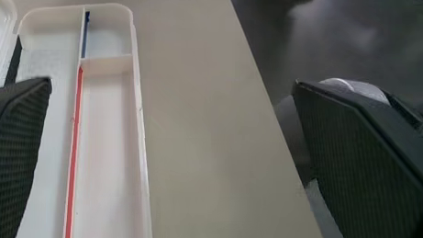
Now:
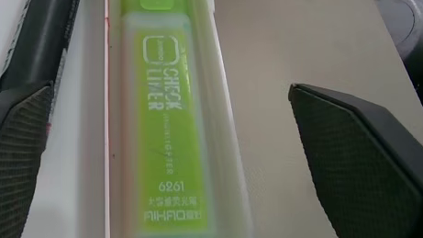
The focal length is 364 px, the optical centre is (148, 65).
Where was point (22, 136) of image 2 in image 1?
on the gripper
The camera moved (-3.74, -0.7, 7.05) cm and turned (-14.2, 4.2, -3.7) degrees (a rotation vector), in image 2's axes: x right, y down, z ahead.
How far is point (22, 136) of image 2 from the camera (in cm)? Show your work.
Same point in image 1: it moves with the camera, so can't triangulate
Depth by eye: about 7.7 cm
